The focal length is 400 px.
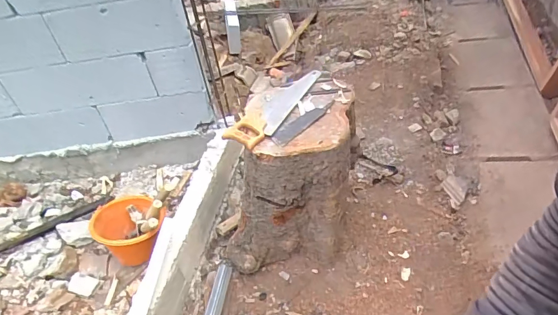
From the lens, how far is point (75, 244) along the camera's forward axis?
161.4cm

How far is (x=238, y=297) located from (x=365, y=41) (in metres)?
1.911

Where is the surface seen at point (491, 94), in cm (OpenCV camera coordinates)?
(126.2, -37.2, 238.6)

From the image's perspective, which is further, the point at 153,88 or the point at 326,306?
the point at 153,88

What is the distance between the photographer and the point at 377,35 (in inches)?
108.48

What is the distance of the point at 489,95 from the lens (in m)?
2.389

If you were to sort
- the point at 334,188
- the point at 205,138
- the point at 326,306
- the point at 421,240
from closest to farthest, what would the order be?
1. the point at 334,188
2. the point at 326,306
3. the point at 421,240
4. the point at 205,138

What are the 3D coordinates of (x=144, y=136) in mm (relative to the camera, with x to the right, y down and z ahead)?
(-603, -93, 1827)

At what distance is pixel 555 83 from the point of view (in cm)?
215.1

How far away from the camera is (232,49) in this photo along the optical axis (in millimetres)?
2844

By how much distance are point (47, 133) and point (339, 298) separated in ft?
4.666

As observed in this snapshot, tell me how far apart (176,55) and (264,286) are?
93.0 cm

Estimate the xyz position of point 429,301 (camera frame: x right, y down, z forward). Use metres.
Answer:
(0.517, 0.491, 1.374)

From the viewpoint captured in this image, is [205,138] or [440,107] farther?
[440,107]

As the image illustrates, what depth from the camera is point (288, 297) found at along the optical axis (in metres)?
1.445

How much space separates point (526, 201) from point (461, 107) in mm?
762

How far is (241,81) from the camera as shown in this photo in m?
2.678

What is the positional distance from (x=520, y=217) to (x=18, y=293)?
1.949 m

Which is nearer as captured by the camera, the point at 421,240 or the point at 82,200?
the point at 421,240

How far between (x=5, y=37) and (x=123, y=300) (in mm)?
1045

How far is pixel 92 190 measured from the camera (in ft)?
6.188

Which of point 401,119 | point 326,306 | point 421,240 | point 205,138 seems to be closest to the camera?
point 326,306

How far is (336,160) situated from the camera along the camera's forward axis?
1.189 metres
